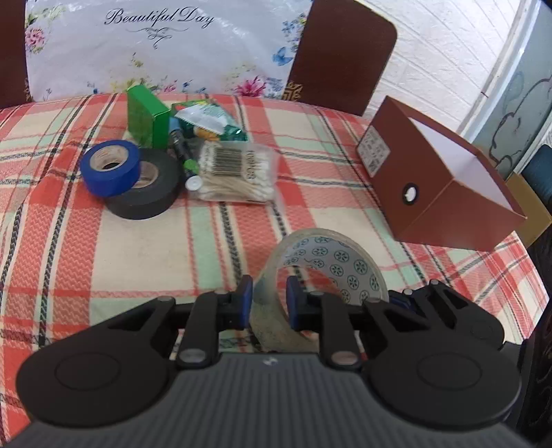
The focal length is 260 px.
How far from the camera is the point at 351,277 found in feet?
0.571

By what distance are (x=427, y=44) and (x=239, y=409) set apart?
71.2cm

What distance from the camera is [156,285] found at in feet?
0.543

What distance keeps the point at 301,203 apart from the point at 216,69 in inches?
11.12

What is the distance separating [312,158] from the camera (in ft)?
1.085

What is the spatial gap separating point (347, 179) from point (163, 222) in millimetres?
236

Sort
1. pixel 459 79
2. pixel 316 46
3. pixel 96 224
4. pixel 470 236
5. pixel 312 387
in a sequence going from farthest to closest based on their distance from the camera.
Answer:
pixel 459 79
pixel 316 46
pixel 470 236
pixel 96 224
pixel 312 387

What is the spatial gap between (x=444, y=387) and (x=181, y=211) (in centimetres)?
21.4

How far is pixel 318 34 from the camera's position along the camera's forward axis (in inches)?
14.14

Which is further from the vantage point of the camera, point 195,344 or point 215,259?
point 215,259

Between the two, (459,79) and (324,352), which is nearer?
(324,352)

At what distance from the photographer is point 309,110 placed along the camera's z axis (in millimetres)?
430

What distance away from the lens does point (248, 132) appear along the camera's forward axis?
12.67 inches

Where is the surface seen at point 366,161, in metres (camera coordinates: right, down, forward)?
(0.143, -0.088, 0.350)

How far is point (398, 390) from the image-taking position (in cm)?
4.4

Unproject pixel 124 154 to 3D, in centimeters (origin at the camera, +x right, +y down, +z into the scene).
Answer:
(-12.3, -5.8, 19.0)

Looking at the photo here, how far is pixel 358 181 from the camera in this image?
0.332 m

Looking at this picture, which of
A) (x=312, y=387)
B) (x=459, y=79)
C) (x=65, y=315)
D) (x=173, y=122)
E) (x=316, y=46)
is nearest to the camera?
(x=312, y=387)

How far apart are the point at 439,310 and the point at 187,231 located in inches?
8.10

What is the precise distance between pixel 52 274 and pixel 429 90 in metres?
0.815

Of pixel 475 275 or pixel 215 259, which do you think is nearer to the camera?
pixel 215 259

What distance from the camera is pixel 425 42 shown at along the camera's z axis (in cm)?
41.2

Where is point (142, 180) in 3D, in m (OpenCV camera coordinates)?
(-0.109, -0.036, 0.204)
